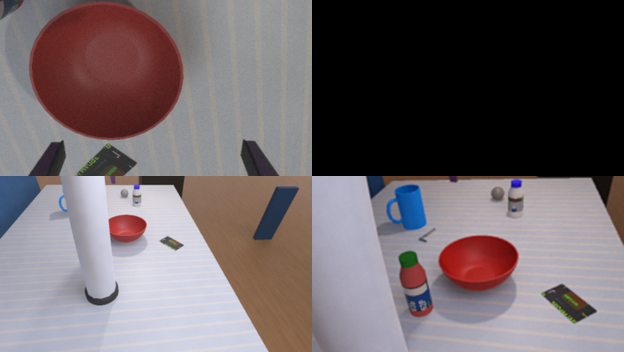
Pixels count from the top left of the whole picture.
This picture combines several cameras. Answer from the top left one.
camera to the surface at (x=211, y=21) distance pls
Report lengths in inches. 13.8 inches
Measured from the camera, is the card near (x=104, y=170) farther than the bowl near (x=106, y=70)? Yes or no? yes
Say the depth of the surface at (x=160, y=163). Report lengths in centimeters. 44.7 centimeters
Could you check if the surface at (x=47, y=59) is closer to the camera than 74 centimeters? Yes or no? yes
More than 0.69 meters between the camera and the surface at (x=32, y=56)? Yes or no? no
